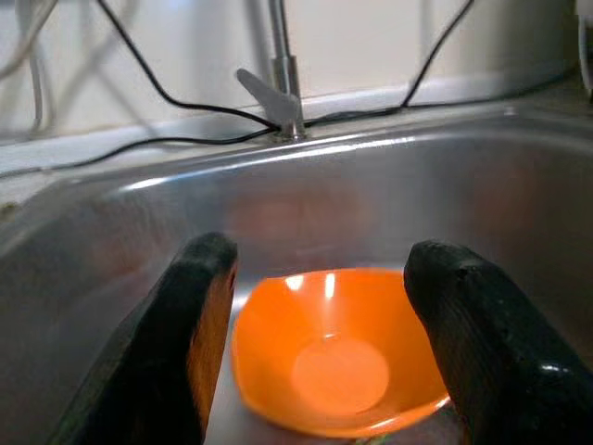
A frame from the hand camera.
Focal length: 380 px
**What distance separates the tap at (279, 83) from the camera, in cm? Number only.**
40.1

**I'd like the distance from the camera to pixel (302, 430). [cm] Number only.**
25.2

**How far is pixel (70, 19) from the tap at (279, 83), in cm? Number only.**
23.9

